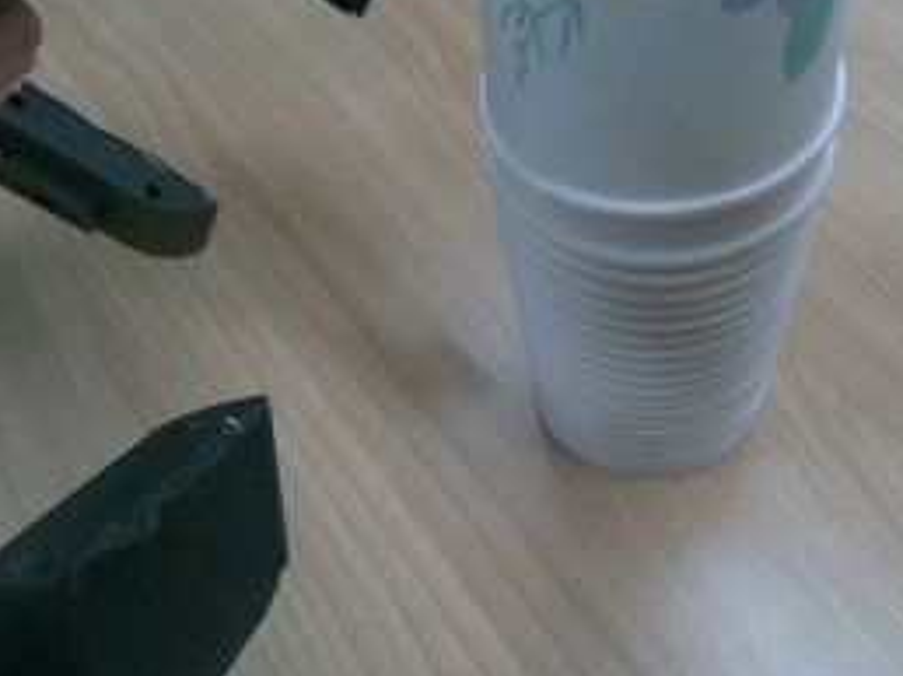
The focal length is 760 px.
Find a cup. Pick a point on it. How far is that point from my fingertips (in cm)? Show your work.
Where the fingertips would meet: at (625, 425), depth ~ 11.2 cm
Cup: at (663, 85), depth ~ 11.6 cm
Forward = object depth - fingertip depth = 11.6 - 11.2 = 0.4 cm
Right of the fingertips ~ 0.6 cm
Down from the fingertips ~ -5.2 cm
Total distance = sqrt(forward**2 + right**2 + down**2) = sqrt(0.4**2 + 0.6**2 + (-5.2)**2) = 5.2 cm
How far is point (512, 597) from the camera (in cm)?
20.8
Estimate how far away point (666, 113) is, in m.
0.12
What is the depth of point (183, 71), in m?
0.35
